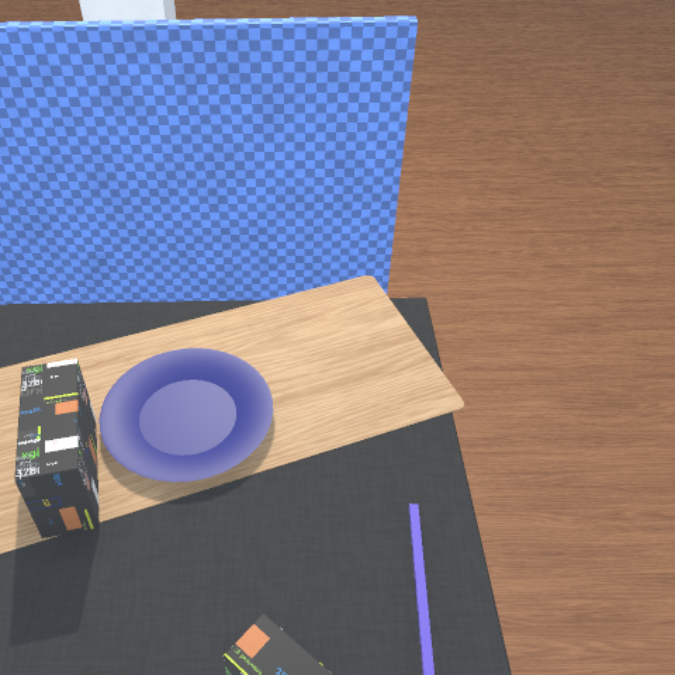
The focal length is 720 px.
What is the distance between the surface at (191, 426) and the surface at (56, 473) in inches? 6.9
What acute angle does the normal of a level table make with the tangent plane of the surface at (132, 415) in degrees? 67
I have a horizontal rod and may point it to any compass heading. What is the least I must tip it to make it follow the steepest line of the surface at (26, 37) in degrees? 90
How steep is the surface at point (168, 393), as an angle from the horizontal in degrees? 1
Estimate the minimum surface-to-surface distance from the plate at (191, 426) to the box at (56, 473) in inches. 0.2
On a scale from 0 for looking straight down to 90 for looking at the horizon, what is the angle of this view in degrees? 46
